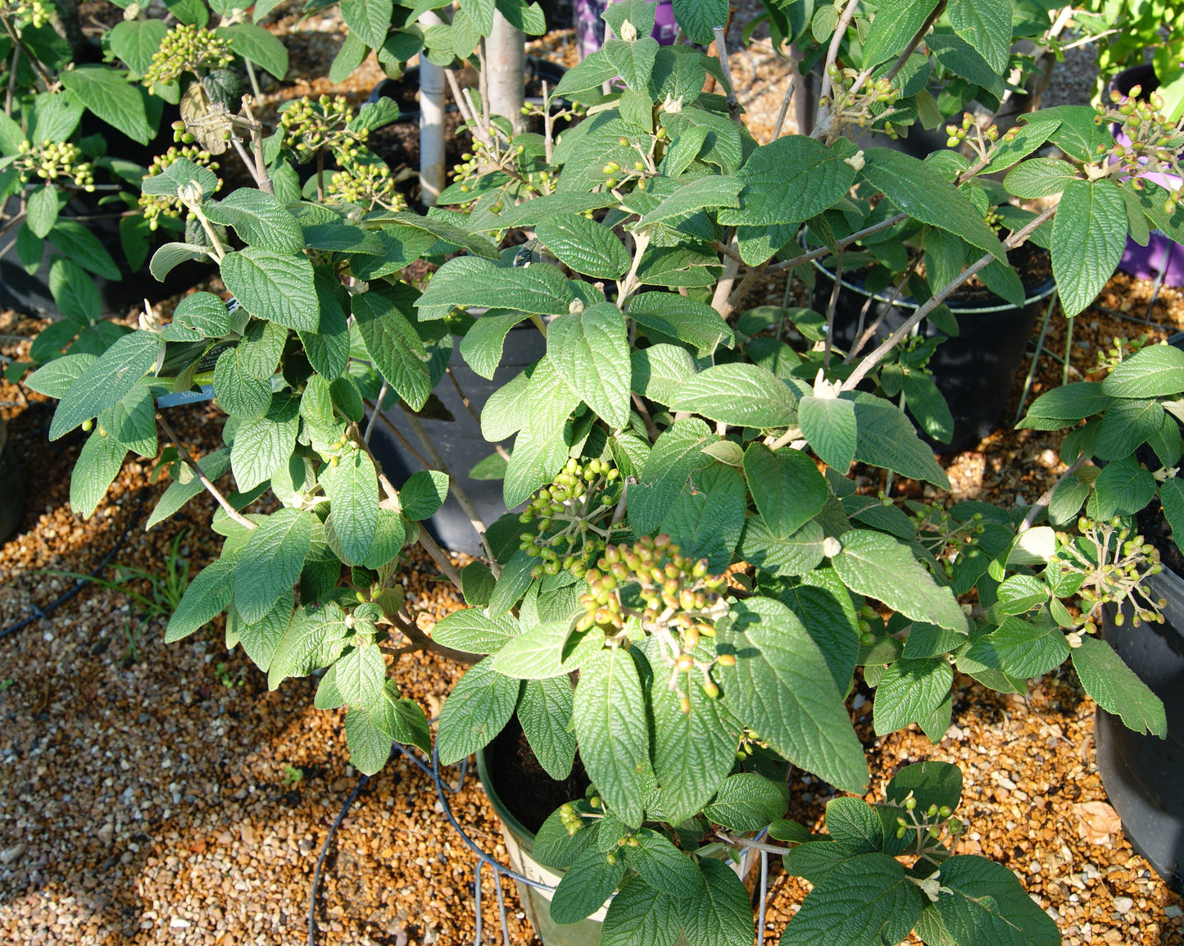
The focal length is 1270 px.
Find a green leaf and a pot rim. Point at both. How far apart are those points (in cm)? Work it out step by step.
Green leaf: at (787, 693), depth: about 74.9 cm
Pot rim: at (959, 309), depth: about 145.7 cm
Offset across the image: about 44.2 cm
Depth offset = 145.7 - 74.9 = 70.8 cm
Total distance = sqrt(offset across the image^2 + depth offset^2) = sqrt(44.2^2 + 70.8^2) = 83.5 cm
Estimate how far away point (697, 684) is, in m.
0.765
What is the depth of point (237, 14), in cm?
133.8
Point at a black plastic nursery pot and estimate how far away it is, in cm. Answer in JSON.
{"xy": [958, 356], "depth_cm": 152.3}
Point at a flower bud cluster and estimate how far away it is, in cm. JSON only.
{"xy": [572, 517], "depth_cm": 86.8}
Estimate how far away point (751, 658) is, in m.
0.758
